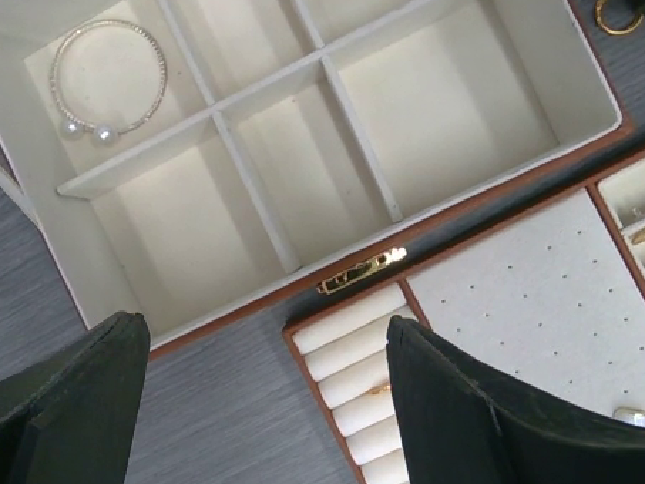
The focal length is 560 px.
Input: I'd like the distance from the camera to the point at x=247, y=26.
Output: Approximately 273 mm.
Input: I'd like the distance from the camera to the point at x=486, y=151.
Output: Approximately 271 mm.
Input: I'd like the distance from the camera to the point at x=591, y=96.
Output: Approximately 222 mm.
